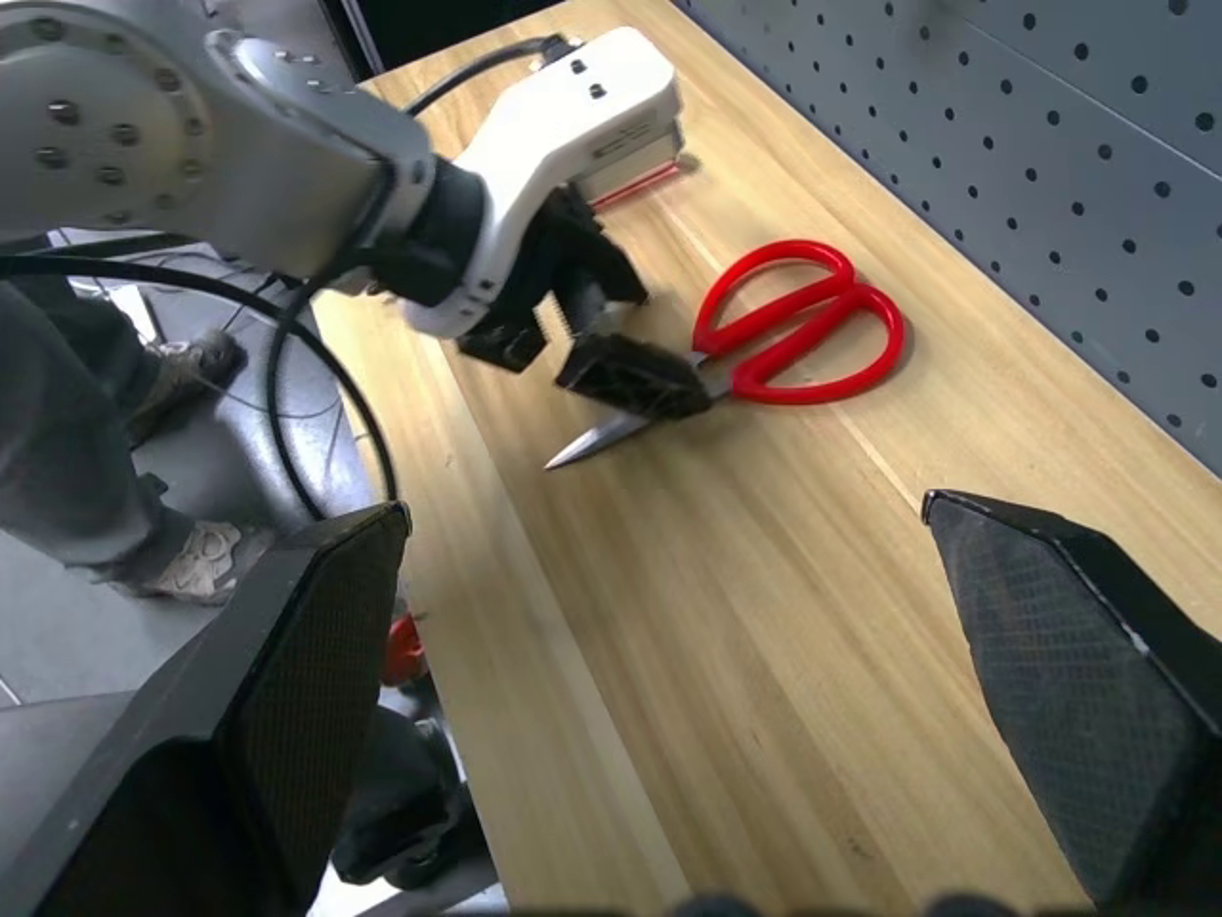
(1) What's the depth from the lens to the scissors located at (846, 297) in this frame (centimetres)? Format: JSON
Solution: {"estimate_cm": 33.3}
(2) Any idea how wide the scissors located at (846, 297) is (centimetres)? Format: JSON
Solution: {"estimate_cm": 9.0}
